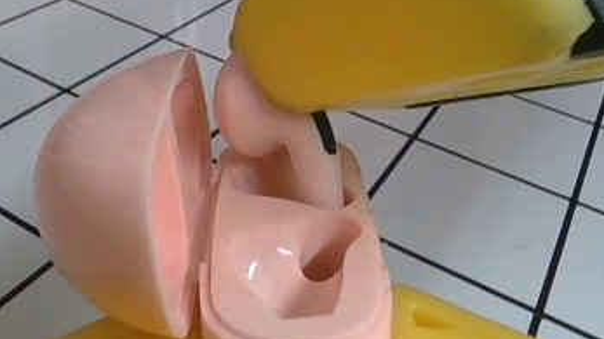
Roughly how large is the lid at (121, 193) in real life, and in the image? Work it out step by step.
Actual size ≈ 2.8 cm
Edges: (111, 315), (132, 66)
Size in pixels = √((132 − 111)² + (315 − 66)²) = 250 px
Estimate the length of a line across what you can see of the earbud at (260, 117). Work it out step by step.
Actual size ≈ 2.0 cm
Edges: (216, 83), (341, 180)
Size in pixels = √((341 − 216)² + (180 − 83)²) = 158 px
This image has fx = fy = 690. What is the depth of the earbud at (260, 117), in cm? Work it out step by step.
Distance = focal length × actual size ÷ size in pixels = 690 × 2.0 ÷ 158 = 8.7 cm
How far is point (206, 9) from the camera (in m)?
0.566
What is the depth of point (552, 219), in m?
0.382
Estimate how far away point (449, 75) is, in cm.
7.1
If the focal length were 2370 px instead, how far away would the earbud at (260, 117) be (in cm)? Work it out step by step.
Distance = focal length × actual size ÷ size in pixels = 2370 × 2.0 ÷ 158 = 30.0 cm
